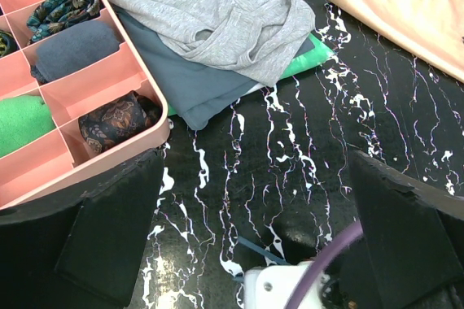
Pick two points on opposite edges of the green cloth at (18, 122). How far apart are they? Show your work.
Physical size ~ 5.5 cm
Edge pixels: (7, 98), (29, 143)
Size in the image = sqrt((29 - 7)**2 + (143 - 98)**2) = 50 px
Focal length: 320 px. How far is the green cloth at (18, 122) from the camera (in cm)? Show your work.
Distance from the camera = focal length * physical size / size in the image = 320 * 5.5 / 50 = 35.2 cm
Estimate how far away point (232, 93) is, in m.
0.436
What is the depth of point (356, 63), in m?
0.504
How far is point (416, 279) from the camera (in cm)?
8.9
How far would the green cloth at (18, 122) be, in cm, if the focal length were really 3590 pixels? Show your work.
Distance from the camera = focal length * physical size / size in the image = 3590 * 5.5 / 50 = 394.9 cm
